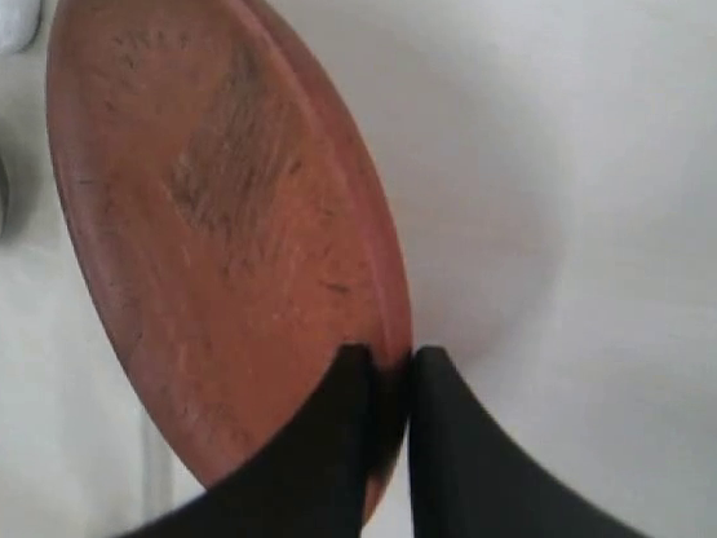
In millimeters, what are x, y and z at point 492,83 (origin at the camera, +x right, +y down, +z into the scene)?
(32, -44, 147)

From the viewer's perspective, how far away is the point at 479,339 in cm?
16.6

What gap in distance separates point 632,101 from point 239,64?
8.4 centimetres

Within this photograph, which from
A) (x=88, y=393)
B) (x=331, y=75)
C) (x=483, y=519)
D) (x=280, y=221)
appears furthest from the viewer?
(x=88, y=393)

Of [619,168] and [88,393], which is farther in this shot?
[88,393]

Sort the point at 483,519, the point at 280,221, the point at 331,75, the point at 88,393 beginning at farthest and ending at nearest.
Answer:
the point at 88,393 > the point at 331,75 > the point at 280,221 > the point at 483,519

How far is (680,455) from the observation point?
0.154m

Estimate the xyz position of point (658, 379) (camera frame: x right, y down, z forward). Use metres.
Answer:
(0.071, 0.026, 0.151)

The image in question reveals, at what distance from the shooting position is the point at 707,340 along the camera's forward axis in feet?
0.472

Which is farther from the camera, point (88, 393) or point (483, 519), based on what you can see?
point (88, 393)

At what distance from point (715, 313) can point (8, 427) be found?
27.3cm

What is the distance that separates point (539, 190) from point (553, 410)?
0.188 feet

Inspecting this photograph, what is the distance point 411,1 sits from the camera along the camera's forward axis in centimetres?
14.8

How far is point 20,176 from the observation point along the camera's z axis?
0.742ft

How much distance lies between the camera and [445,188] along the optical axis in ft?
0.517

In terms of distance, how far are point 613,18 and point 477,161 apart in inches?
1.66

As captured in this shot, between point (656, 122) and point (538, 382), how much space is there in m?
0.070

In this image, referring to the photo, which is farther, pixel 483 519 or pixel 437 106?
pixel 437 106

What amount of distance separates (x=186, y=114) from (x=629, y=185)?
0.101 m

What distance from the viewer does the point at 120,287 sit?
0.186 metres

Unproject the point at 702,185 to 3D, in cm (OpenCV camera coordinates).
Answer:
(7.4, -1.8, 13.5)

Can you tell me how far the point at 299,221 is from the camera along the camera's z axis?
0.131 m

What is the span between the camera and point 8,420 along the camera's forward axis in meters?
0.280
